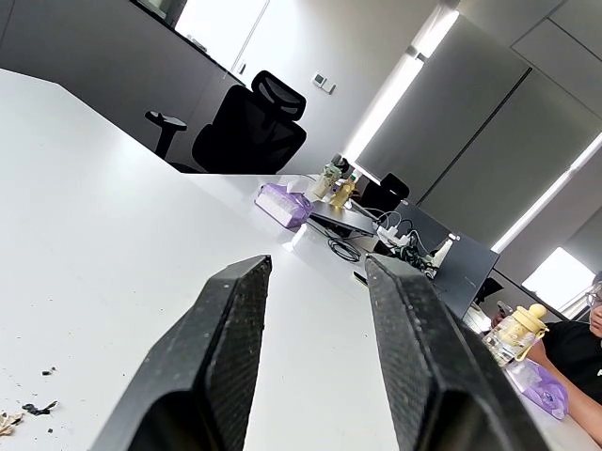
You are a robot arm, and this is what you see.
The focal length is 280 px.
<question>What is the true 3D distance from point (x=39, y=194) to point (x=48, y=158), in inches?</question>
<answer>3.2</answer>
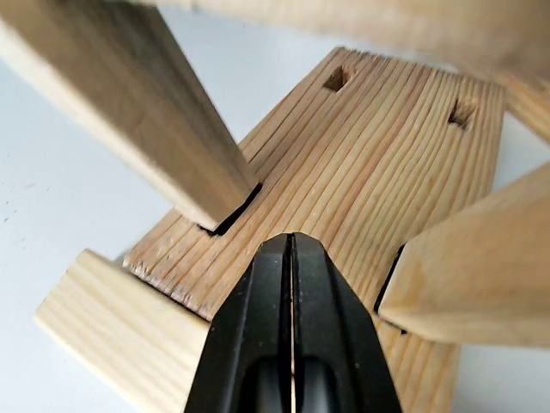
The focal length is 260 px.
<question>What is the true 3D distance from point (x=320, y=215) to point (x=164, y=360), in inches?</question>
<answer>3.7</answer>
